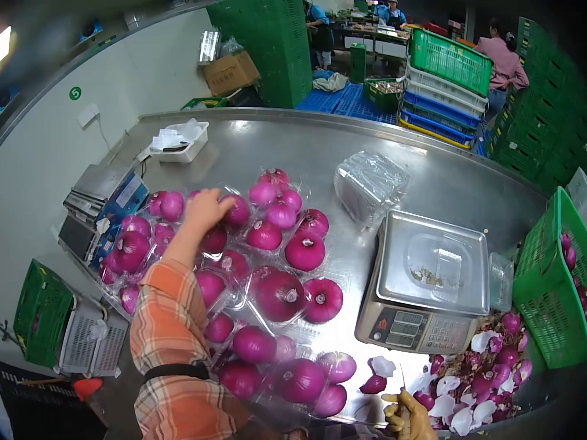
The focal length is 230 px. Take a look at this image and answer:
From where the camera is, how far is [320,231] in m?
0.59

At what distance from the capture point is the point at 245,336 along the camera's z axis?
39.2 centimetres

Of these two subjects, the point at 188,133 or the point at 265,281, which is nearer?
the point at 265,281

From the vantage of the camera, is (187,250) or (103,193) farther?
(103,193)

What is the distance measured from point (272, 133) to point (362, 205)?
2.009 feet

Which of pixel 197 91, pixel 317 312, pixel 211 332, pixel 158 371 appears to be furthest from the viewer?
pixel 197 91

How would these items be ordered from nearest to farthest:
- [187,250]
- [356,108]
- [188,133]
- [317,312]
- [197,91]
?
[187,250] → [317,312] → [188,133] → [197,91] → [356,108]

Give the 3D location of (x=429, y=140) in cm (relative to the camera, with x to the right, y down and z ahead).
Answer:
(63.3, -36.5, 85.7)

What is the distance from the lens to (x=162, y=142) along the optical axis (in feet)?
3.17

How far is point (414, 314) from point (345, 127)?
810mm

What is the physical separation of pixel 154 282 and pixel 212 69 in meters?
2.18

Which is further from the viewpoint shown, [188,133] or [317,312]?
[188,133]

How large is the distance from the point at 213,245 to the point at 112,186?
628 mm

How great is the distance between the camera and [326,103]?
2305 millimetres

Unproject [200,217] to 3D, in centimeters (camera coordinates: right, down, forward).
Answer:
(-17.2, -0.5, 39.3)

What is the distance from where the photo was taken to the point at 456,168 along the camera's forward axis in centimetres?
78.6

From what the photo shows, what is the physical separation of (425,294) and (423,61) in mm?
1309

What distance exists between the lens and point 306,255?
1.721 ft

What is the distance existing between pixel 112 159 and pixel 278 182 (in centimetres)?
125.6

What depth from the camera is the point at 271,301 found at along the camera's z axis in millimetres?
417

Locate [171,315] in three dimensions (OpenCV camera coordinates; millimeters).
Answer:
(-156, 124, 242)

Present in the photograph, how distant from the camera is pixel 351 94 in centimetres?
237.8

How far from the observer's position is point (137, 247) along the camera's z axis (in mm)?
480
